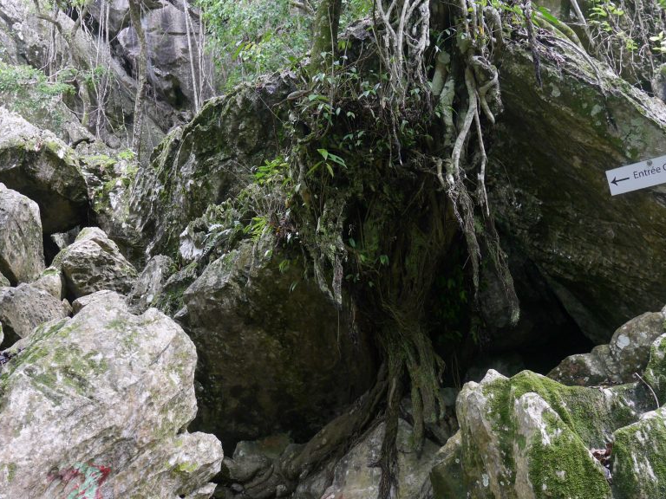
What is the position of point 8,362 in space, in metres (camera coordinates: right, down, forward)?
(-2.07, 0.72, 3.74)

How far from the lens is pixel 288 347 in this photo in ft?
17.5

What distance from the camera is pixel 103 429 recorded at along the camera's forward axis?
332cm

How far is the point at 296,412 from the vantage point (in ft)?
18.7

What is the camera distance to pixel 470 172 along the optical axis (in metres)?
4.81

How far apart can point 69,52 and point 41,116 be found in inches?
136

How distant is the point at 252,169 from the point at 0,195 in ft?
11.0

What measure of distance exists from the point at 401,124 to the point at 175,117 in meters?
14.2

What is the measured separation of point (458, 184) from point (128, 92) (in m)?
15.6

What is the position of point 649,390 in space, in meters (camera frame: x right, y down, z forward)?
(1.81, 0.80, 3.42)

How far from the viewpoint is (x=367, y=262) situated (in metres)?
4.80

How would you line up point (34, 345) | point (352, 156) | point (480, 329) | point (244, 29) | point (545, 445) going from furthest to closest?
point (244, 29) → point (480, 329) → point (352, 156) → point (34, 345) → point (545, 445)

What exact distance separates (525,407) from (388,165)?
7.23 feet

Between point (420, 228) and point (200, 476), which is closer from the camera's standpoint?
point (200, 476)

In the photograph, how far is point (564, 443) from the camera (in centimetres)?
291

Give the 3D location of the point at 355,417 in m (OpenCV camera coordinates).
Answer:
(0.20, 1.50, 5.32)

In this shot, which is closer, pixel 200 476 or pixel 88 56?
pixel 200 476

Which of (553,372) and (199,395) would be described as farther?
(199,395)

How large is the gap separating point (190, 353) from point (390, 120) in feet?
7.31

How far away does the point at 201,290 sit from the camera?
17.4 ft

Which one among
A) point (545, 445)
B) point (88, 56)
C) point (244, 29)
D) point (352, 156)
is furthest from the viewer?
point (88, 56)

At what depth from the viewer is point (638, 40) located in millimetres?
8292

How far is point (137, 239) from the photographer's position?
902cm
